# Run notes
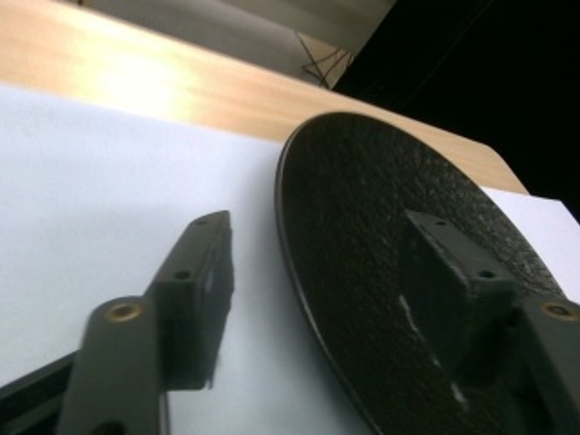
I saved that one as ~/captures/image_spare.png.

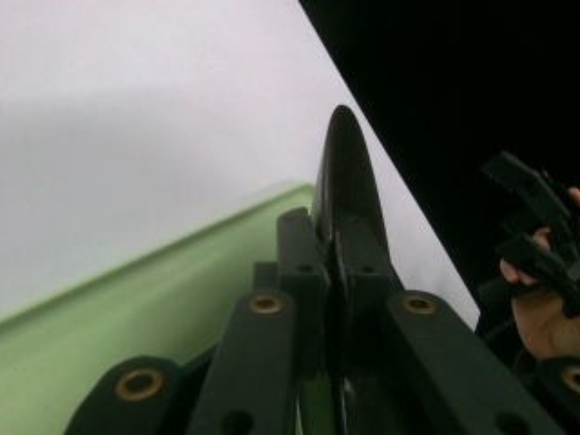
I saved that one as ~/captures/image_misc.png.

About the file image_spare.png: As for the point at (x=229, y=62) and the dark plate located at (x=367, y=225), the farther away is the point at (x=229, y=62).
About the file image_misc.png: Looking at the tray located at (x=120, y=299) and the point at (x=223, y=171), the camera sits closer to the tray located at (x=120, y=299).
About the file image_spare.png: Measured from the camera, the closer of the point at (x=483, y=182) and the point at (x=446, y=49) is the point at (x=483, y=182).
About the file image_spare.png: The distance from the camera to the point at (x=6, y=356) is 9 cm.
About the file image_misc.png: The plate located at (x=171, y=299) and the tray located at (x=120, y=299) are 3 cm apart.
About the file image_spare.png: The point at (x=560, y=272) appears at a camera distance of 33 cm.
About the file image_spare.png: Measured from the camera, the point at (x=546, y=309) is 7 cm away.
